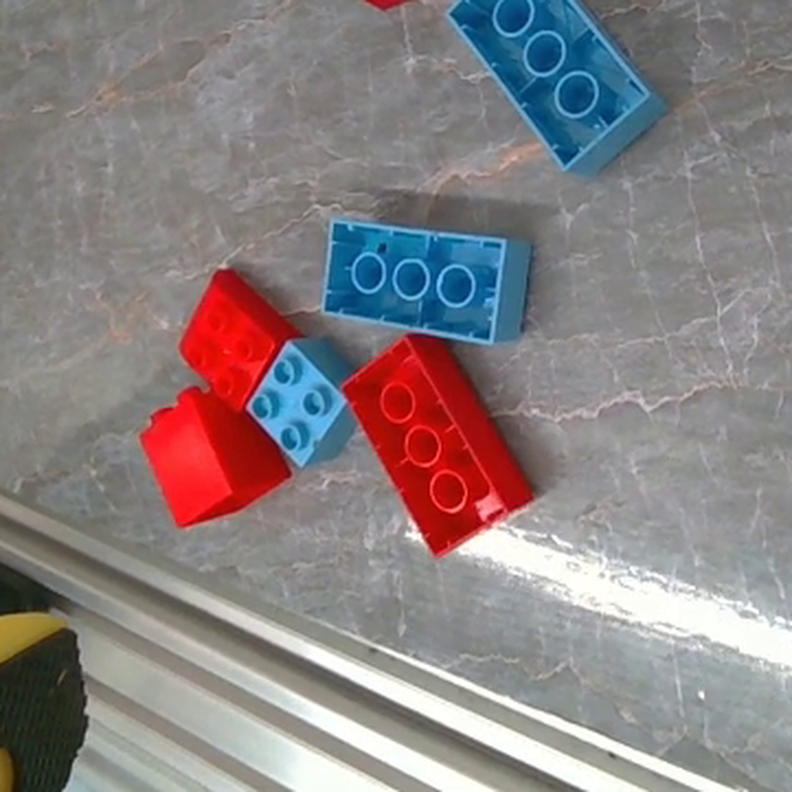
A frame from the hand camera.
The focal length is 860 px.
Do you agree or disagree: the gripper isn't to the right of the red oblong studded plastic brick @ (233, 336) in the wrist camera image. Disagree
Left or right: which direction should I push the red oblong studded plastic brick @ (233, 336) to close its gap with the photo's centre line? Right
